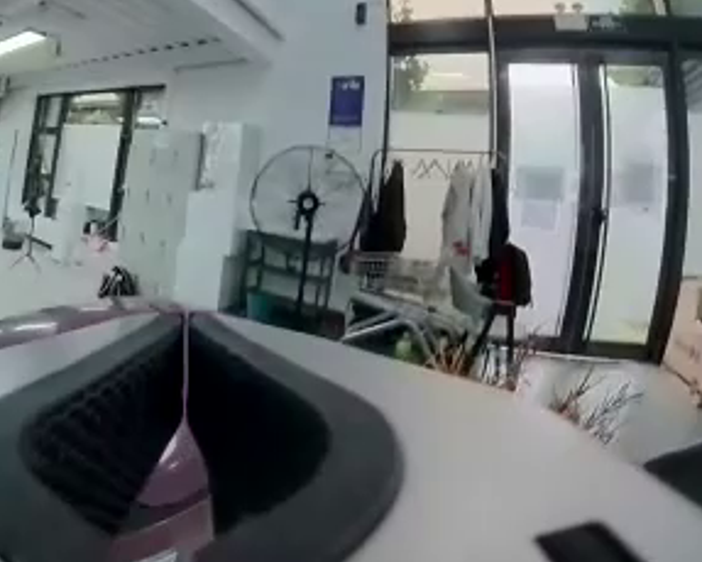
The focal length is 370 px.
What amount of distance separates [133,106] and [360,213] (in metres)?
3.289

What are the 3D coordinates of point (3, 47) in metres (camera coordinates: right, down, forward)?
(-3.251, -2.082, 1.972)

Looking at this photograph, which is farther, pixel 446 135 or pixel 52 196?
pixel 52 196

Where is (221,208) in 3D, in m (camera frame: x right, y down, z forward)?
(-1.072, -0.578, 3.018)

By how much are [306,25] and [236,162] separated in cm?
151.5

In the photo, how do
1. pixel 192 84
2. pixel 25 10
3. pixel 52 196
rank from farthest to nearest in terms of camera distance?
pixel 52 196 → pixel 192 84 → pixel 25 10

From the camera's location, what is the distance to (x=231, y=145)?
9.841 feet

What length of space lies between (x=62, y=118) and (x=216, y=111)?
2.926 m

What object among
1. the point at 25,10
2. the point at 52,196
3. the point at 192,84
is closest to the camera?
the point at 25,10

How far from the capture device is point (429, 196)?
3223mm

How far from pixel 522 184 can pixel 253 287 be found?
8.016 ft

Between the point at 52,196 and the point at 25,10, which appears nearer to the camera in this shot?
the point at 25,10

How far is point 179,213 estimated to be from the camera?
314.2 cm

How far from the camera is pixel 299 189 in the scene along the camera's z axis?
3.246 meters

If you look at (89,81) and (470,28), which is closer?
(470,28)

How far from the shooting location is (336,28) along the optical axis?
2.933 m

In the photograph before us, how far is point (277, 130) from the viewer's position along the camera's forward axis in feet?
10.522

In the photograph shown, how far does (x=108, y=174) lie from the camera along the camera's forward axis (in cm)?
405.8

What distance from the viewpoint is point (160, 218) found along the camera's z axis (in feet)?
10.479

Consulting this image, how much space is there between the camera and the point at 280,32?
2.954 meters

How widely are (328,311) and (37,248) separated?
4127 millimetres

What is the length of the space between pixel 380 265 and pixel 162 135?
7.666ft

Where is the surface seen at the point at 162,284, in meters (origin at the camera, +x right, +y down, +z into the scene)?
(-1.718, 0.121, 3.286)
